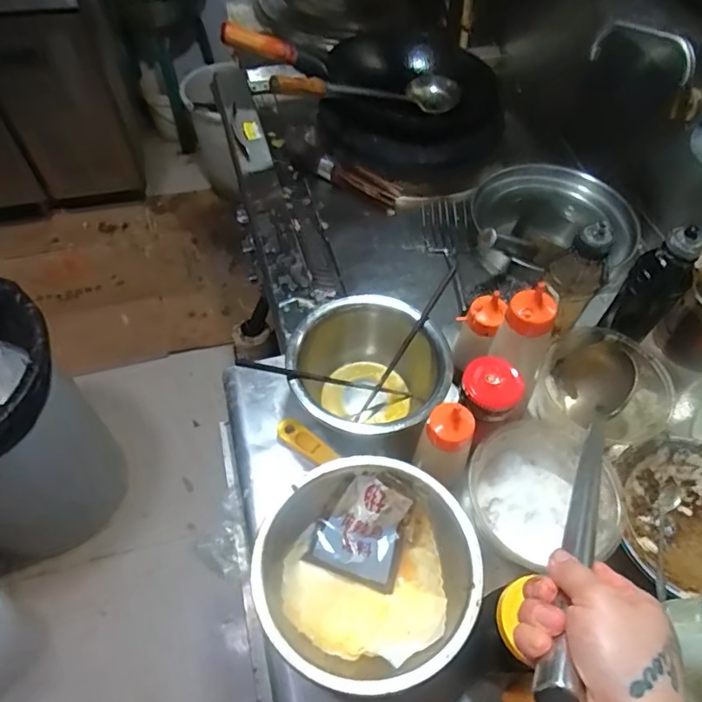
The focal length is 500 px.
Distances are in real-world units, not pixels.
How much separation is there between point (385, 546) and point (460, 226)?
2.243 feet

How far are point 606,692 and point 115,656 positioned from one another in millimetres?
1345

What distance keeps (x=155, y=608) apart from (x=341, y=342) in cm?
105.0

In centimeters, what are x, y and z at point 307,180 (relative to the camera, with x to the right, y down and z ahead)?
(-8.8, -35.2, 108.2)

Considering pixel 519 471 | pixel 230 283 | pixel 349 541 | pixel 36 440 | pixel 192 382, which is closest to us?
pixel 349 541

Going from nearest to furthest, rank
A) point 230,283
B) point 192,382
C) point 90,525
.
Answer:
point 90,525 → point 192,382 → point 230,283

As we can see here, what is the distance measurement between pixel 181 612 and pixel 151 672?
14.2 centimetres

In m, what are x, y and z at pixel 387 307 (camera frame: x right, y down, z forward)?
(0.047, -0.054, 0.646)

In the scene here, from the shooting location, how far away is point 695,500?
576 mm

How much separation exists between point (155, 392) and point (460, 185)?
1.147 meters

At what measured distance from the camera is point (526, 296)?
1.691 feet

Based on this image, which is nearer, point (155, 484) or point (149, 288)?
point (155, 484)

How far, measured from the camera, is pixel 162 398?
1661 mm

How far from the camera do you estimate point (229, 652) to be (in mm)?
1205

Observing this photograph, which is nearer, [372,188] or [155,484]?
[372,188]

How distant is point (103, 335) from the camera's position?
5.658 feet

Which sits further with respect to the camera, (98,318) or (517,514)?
(98,318)

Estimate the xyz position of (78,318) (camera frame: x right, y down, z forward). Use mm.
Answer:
(-925, -104, 1762)

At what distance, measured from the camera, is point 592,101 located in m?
1.134

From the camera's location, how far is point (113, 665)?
119.0 centimetres

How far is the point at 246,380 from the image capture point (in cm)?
68.6

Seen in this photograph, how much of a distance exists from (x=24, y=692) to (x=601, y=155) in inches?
71.78

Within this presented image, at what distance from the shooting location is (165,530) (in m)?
1.401
